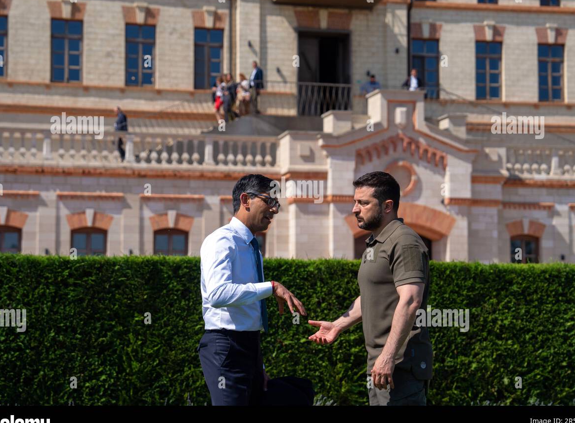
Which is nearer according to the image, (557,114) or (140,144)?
(140,144)

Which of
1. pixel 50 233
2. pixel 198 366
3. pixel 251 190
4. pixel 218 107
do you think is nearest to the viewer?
pixel 251 190

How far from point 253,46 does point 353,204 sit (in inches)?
430

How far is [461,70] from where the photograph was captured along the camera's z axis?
35.3m

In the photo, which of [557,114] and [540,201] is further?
[557,114]

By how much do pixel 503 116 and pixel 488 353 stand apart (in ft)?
72.3

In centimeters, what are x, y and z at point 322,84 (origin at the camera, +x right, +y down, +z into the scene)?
(123, -443, 3237)

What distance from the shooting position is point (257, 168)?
993 inches

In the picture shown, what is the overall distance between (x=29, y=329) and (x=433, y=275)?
5907 millimetres

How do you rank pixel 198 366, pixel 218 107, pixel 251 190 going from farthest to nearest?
pixel 218 107
pixel 198 366
pixel 251 190

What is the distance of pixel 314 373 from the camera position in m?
13.8

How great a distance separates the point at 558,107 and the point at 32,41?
19.8 metres

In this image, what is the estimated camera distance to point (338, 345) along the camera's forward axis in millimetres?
13716

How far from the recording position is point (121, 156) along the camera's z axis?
25.6m

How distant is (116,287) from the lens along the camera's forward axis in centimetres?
1313

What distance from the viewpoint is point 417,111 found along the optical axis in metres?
25.7

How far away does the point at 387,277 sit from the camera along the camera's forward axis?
701 cm

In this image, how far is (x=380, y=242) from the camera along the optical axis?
280 inches

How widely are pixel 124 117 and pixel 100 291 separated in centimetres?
1578

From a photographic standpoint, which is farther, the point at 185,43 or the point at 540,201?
the point at 185,43

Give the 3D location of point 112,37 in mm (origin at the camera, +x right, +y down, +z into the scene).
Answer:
(-6207, -6189, 32950)

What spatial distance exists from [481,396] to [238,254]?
320 inches

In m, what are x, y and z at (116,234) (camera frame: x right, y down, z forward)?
(-4.63, 0.63, 25.06)
